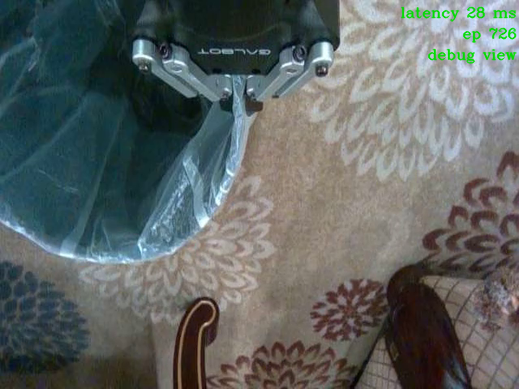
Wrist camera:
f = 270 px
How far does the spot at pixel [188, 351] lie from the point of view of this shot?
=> roughly 23.4 inches
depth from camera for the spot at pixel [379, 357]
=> roughly 28.0 inches
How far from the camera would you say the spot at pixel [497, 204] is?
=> roughly 21.7 inches
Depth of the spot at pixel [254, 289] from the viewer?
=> roughly 24.9 inches
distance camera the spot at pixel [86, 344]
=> roughly 27.7 inches
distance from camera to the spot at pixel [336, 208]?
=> roughly 20.8 inches
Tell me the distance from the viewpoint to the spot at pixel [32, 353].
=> roughly 27.9 inches
